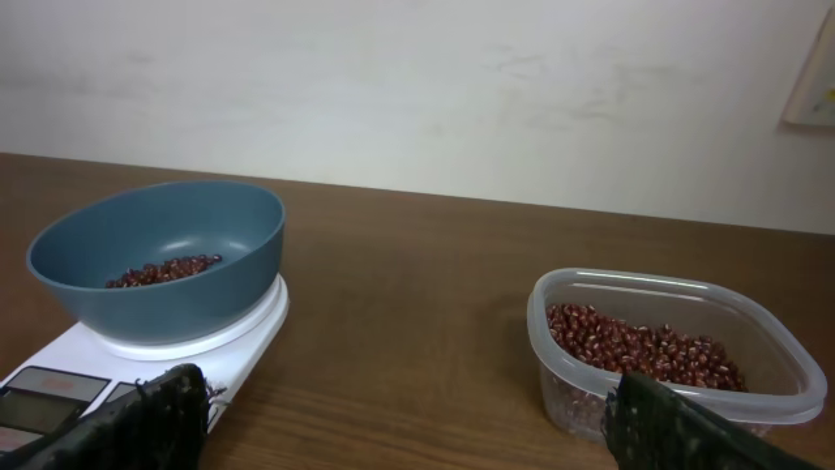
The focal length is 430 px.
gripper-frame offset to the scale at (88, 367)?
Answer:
Left by 0.232 m, down by 0.139 m and forward by 0.158 m
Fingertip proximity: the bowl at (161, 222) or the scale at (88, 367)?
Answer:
The scale
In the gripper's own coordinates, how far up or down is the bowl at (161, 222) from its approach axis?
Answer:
Down by 0.077 m
